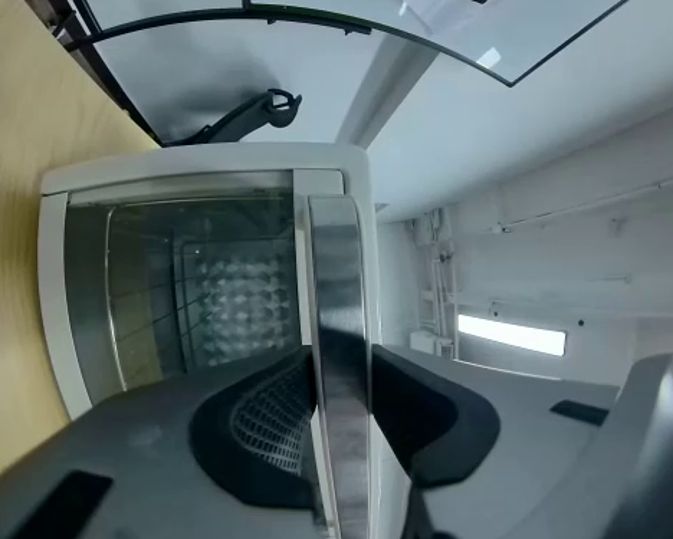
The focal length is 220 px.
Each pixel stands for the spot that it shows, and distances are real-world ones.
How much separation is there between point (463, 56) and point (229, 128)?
839 mm

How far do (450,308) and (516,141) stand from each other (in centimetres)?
232.2

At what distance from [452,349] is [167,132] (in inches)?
140.08

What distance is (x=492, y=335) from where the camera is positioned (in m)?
1.797

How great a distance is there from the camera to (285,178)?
12.6cm

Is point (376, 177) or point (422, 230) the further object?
point (422, 230)

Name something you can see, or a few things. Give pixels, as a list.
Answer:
- glass [183,306]

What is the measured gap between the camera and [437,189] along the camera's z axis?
6.394 feet

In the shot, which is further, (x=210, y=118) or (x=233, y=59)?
(x=210, y=118)

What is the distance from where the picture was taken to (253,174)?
119mm

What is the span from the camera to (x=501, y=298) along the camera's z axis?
2156mm

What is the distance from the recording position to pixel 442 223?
8.736 feet

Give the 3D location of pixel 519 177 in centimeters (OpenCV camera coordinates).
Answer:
(172.4, -80.7, 155.0)

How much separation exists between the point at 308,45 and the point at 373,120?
0.575 m

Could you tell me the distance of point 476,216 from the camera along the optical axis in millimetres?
2150

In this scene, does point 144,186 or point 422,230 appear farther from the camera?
point 422,230

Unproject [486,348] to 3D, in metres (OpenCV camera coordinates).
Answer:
(1.933, 1.075, 2.464)

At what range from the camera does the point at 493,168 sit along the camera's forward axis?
4.751ft
